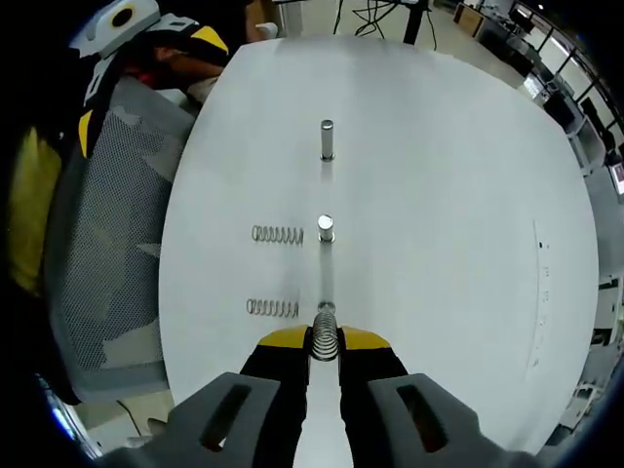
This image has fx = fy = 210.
Query: How much farther off is the spot at x=192, y=173 than the spot at x=320, y=278 (inches)?
Result: Depth difference is 1.3 inches.
Query: Give the depth of the spot at x=417, y=260 relative to the camera. Answer in inches.
Result: About 7.9 inches.
Query: Based on this photo, what's the distance between the spot at x=190, y=116 and the spot at x=285, y=285 (inches)?
Result: About 12.5 inches, straight-line.
Query: As seen in the photo, which lies farther from the camera: the spot at x=285, y=285 or the spot at x=190, y=116?
Result: the spot at x=190, y=116
Query: What's the as-the-crow-flies distance from the spot at x=417, y=260 to the spot at x=320, y=278 (inches)?
Result: It's about 4.1 inches.
Query: Distance of the spot at x=180, y=111 from the lens (inches)?
Result: Looks like 9.2 inches.
